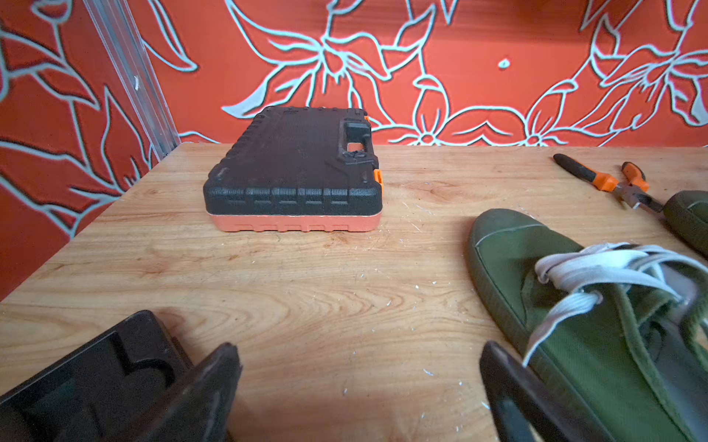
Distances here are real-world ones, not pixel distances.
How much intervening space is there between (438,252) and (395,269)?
5.6 cm

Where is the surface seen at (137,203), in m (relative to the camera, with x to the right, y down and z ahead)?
(-0.284, -0.012, 0.318)

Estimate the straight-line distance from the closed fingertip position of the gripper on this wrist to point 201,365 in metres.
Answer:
0.053

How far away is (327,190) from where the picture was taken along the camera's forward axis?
0.256m

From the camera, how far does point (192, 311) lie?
21.0 cm

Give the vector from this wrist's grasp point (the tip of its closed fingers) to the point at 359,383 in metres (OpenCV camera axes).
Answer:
(0.001, 0.061, 0.078)

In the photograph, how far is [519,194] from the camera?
36.7cm

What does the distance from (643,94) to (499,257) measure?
23.27 inches

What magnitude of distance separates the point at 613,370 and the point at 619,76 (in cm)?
59.4

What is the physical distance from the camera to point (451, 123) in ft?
1.649

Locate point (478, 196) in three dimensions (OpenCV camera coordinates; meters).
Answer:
(0.174, -0.024, 0.359)

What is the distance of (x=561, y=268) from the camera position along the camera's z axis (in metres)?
0.170

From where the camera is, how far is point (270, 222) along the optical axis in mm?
271

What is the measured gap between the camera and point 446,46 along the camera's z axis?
43.0cm

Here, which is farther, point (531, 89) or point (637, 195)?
point (531, 89)

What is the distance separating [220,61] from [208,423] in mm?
487

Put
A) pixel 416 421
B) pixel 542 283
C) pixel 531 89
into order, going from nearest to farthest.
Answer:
pixel 416 421 → pixel 542 283 → pixel 531 89

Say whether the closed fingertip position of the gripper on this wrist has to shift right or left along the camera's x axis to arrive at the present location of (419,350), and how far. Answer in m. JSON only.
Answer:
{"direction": "right", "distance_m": 0.047}

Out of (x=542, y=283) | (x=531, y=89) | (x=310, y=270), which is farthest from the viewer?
(x=531, y=89)

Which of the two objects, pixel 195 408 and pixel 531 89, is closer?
pixel 195 408

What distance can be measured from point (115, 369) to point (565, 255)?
0.303 metres

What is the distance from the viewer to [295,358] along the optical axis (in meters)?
0.184

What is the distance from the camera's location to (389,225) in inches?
11.91

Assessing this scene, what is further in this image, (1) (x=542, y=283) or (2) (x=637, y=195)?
(2) (x=637, y=195)

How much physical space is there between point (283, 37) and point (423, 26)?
232mm

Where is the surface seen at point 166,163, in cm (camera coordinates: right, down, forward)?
(-31.4, -7.7, 40.4)

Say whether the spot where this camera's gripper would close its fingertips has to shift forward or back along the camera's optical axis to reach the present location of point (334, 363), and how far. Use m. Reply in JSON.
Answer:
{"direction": "forward", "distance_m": 0.087}
